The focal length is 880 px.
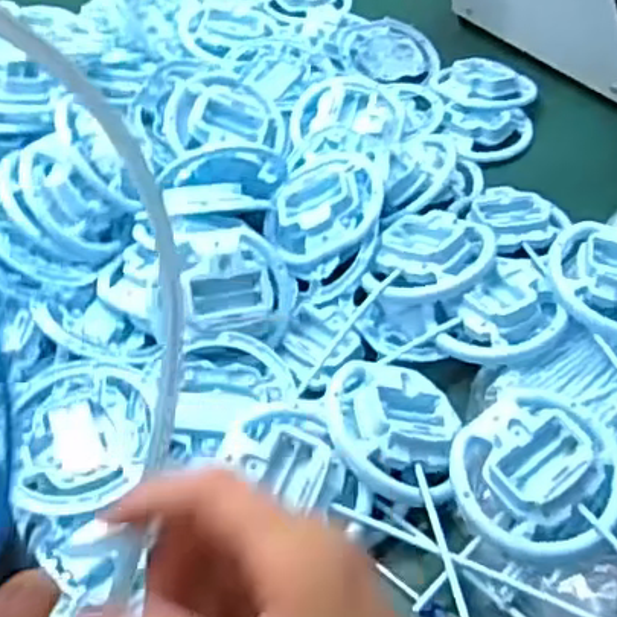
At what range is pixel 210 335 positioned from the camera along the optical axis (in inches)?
24.31

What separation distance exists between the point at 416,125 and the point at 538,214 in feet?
0.519

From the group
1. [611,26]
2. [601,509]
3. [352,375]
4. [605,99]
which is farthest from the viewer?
[605,99]

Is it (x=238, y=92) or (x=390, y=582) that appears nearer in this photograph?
(x=390, y=582)

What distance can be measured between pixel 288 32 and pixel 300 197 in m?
0.321

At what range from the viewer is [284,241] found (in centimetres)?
69.4

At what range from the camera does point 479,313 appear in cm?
61.5

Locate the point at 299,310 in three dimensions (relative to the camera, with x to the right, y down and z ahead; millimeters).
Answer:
(-7, 0, 673)

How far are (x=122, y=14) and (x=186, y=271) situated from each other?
1.133 ft

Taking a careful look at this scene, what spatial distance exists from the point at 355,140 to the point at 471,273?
0.166 meters

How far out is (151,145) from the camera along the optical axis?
2.416ft

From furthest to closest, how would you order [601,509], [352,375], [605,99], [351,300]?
[605,99], [351,300], [352,375], [601,509]

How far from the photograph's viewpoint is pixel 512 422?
545 millimetres

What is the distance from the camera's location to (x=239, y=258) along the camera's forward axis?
0.622 meters

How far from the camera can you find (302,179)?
0.703 m

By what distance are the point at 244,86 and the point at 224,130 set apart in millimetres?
85

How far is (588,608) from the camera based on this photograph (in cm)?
50.3

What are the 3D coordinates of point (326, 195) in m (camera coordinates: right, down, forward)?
(0.014, -0.087, 0.674)

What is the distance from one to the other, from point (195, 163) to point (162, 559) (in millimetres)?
452

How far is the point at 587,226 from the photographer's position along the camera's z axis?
0.657 m

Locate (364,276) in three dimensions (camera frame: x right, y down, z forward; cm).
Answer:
(4.3, -2.4, 66.3)

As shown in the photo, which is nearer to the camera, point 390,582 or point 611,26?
point 390,582

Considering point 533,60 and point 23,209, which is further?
point 533,60
